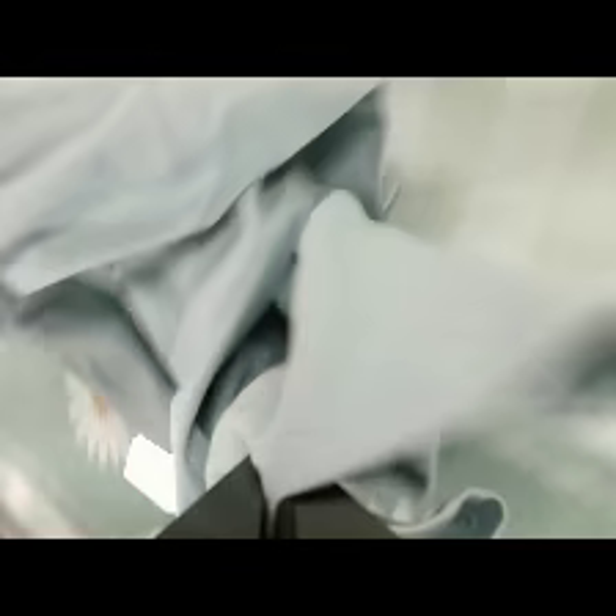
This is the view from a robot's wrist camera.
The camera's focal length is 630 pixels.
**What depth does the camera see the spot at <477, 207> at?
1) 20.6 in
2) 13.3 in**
2

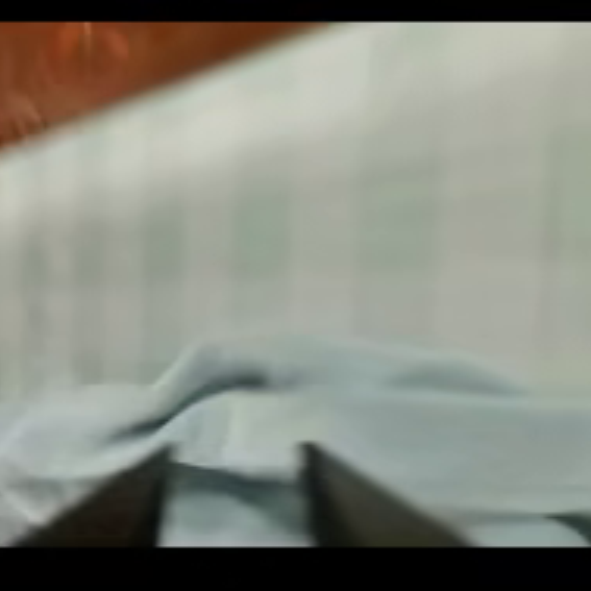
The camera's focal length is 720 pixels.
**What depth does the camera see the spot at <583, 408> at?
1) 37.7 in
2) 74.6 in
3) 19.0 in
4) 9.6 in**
4

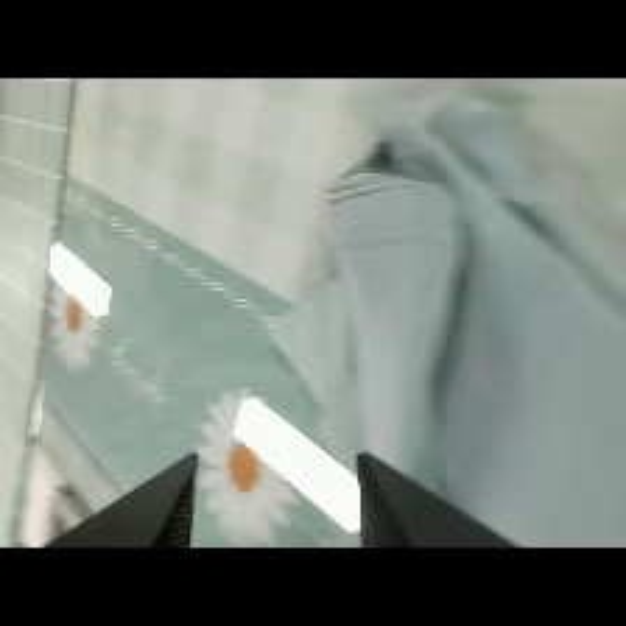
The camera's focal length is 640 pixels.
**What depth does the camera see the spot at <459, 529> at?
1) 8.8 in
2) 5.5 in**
2

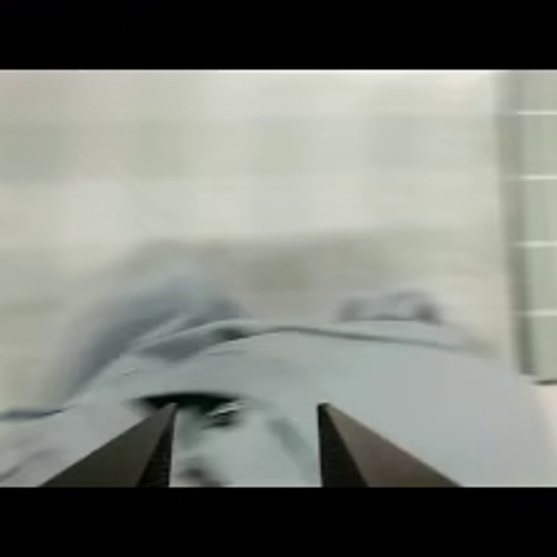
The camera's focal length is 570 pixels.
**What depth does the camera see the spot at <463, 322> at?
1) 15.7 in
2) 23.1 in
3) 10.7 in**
1

